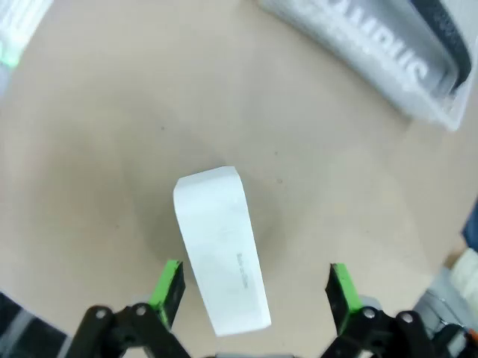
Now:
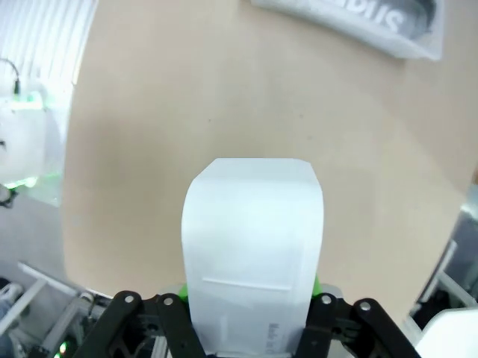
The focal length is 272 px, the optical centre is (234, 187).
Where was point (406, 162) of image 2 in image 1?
[381, 232]
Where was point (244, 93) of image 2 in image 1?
[216, 107]
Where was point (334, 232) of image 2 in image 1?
[279, 290]
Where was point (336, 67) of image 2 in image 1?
[334, 105]
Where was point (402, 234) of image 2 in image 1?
hidden
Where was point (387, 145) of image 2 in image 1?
[365, 208]
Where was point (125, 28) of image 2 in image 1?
out of view
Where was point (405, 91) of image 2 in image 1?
[403, 153]
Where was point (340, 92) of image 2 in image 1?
[331, 135]
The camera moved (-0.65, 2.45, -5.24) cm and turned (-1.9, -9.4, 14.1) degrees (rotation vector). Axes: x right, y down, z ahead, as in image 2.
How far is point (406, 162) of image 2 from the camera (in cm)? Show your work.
Same point in image 1: (381, 232)
Lens distortion: too large to triangulate
Estimated depth ≈ 27.5 cm
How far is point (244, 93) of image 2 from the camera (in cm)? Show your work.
Same point in image 1: (216, 107)
Lens distortion: small
Without the rotation = (216, 107) rotated by (1.9, 9.4, -14.1) degrees = (240, 99)
Parallax in y = 99 - 93 = 6 px, too small to triangulate
Estimated depth ≈ 27.7 cm
